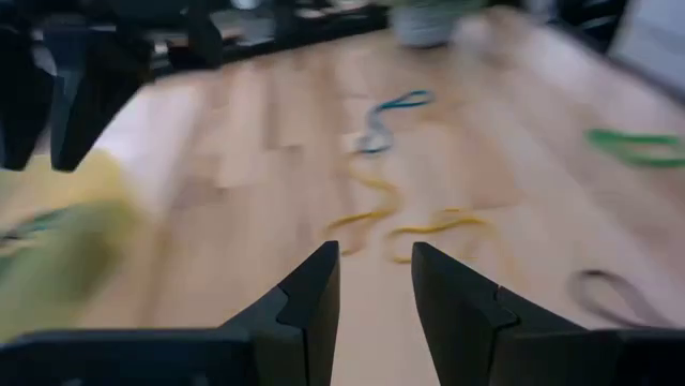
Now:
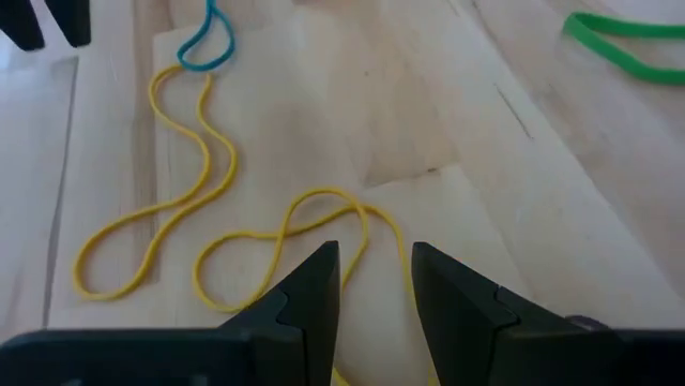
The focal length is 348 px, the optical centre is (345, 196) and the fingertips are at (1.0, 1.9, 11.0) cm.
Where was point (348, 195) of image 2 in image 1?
[463, 213]
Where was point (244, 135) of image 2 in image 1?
[402, 184]
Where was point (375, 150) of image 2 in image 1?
[477, 191]
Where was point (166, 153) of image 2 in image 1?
[358, 192]
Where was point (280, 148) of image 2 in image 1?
[423, 190]
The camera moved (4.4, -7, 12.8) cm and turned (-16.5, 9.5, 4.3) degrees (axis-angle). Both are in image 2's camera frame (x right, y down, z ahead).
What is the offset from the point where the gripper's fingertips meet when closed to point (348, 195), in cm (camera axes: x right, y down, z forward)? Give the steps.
Match in image 1: (463, 213)
Lens distortion: small
Corrected for the turn = (463, 213) rotated by (16.5, -9.5, -4.3) degrees = (401, 106)
Shift in y = 106 - 195 = -89 px
Pixels from centre = 106 - 196 = -90 px
Depth = (focal length * move down - pixels from centre * move ahead) / shift = (348 * (-7) - (-90) * 12.8) / (-89) = (-2436 - (-1152)) / (-89) = -1284 / (-89) = 14.4 cm
Right of the camera = (x - centre x) * depth / focal length = (348 - 345) * 14.4 / 348 = 0.1 cm
Down from the camera = (y - centre y) * depth / focal length = (195 - 196) * 14.4 / 348 = 0.0 cm
Offset = (right, down, depth) - fingertips = (0.1, 0.0, 14.4) - (1.0, 1.9, 11.0) = (-0.9, -1.9, 3.4) cm
Between the fingers? no
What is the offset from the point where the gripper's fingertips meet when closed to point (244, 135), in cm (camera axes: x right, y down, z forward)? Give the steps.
Match in image 1: (402, 184)
Lens distortion: small
Corrected for the turn = (402, 184) rotated by (16.5, -9.5, -4.3) degrees = (340, 78)
Shift in x = 340 - 244 = 96 px
Pixels from centre = 340 - 345 = -5 px
Depth = (focal length * move right - pixels from centre * move ahead) / shift = (348 * 4.4 - (-5) * 12.8) / 96 = (1531.2 - (-64)) / 96 = 1595.2 / 96 = 16.6 cm
Right of the camera = (x - centre x) * depth / focal length = (244 - 345) * 16.6 / 348 = -4.8 cm
Down from the camera = (y - centre y) * depth / focal length = (135 - 196) * 16.6 / 348 = -2.9 cm
Offset = (right, down, depth) - fingertips = (-4.8, -2.9, 16.6) - (1.0, 1.9, 11.0) = (-5.8, -4.8, 5.6) cm
Between the fingers? no
